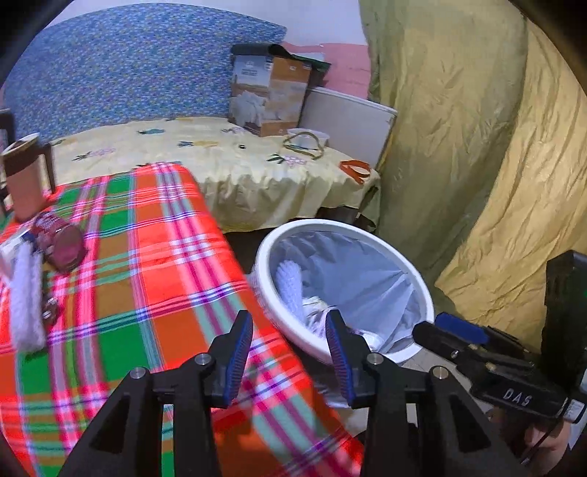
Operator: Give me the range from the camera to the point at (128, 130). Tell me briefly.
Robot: The depth at the point at (128, 130) is 82.5 centimetres.
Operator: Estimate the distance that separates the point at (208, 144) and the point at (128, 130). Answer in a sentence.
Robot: The point at (128, 130) lies at a distance from the point at (208, 144) of about 57.0 centimetres.
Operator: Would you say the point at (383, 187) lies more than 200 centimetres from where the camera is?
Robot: No
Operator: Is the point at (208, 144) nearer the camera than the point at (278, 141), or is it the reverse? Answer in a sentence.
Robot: In this photo, of the point at (208, 144) and the point at (278, 141), the one closer to the camera is the point at (208, 144).
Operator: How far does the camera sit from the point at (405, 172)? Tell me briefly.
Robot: The point at (405, 172) sits 87.9 centimetres from the camera.
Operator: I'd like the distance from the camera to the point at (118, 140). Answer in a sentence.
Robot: The range from the camera to the point at (118, 140) is 70.3 centimetres.
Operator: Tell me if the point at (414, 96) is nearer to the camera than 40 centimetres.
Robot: No
